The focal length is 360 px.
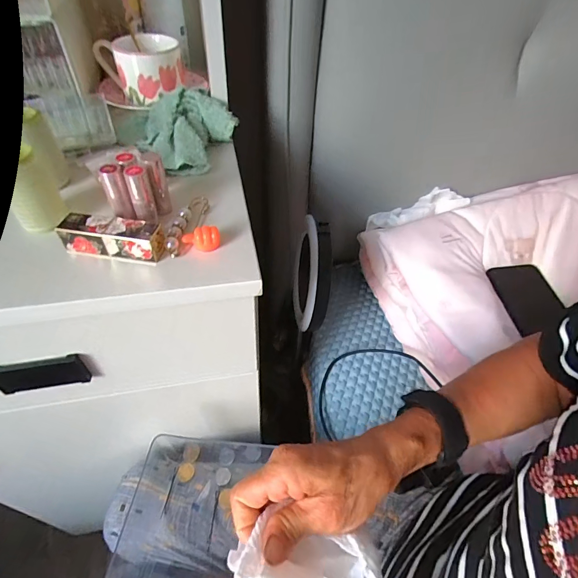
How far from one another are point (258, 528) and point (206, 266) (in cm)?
18.6

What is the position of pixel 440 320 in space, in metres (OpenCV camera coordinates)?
(0.202, 0.041, 0.485)

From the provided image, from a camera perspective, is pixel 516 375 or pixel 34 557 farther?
pixel 34 557

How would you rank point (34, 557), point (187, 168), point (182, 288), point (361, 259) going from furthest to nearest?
point (34, 557) > point (361, 259) > point (187, 168) > point (182, 288)

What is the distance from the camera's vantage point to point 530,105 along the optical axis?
63.8 centimetres

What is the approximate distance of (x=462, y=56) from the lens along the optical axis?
45.4 cm

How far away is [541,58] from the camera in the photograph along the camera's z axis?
0.55m

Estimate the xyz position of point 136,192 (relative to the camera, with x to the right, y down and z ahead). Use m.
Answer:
(-0.120, -0.075, 0.287)

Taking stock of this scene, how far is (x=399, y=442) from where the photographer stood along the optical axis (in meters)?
0.27

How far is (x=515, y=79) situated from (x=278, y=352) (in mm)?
629

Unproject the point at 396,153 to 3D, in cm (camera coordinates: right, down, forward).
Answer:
(17.0, -21.6, 58.0)

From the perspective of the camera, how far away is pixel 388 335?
630mm

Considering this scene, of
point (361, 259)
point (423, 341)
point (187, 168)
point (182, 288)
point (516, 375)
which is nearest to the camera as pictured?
point (182, 288)

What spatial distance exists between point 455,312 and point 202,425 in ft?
1.19

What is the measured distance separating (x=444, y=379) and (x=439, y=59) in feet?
1.33

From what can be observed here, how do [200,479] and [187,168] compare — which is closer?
[187,168]

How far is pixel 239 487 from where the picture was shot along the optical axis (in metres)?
0.24

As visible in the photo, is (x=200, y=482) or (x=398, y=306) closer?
(x=200, y=482)

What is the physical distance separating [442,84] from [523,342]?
350 millimetres

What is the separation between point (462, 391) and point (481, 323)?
18.4 cm

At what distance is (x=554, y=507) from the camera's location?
166 millimetres

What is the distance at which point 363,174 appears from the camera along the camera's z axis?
0.60 meters

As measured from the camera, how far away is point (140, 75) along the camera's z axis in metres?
0.43
